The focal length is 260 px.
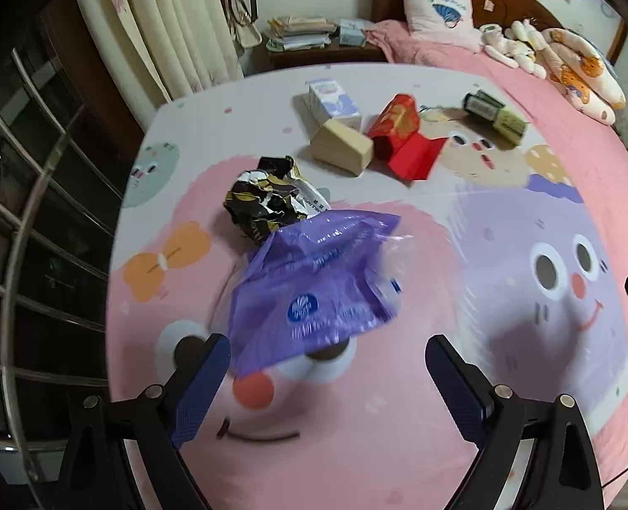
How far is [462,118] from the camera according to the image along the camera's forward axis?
292 mm

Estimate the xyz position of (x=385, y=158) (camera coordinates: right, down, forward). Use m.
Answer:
(0.072, -0.099, 0.246)

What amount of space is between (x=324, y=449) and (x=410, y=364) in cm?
9.5

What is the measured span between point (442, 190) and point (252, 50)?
1172mm

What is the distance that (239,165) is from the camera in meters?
0.273

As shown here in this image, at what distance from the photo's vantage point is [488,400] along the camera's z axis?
57 mm

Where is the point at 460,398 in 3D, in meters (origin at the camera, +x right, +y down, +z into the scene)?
(0.050, 0.049, 0.069)

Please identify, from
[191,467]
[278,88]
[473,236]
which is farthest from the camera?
[278,88]

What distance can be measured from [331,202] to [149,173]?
0.257 meters

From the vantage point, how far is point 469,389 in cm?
6.5

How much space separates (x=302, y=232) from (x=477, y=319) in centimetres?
16.2

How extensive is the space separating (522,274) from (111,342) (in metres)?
0.429

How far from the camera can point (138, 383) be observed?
183 millimetres

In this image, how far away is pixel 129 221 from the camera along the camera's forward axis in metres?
0.262

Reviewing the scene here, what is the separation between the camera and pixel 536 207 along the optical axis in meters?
0.225

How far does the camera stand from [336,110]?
0.252m

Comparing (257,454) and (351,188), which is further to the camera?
(351,188)

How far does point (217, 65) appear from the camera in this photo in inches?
23.66

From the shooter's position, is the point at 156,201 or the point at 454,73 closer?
the point at 156,201

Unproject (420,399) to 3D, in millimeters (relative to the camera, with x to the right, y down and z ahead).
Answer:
(82, 111, 165)

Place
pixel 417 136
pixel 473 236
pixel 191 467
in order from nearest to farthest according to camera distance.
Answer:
pixel 191 467 → pixel 473 236 → pixel 417 136

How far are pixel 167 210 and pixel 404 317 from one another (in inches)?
10.59

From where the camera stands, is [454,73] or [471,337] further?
[454,73]
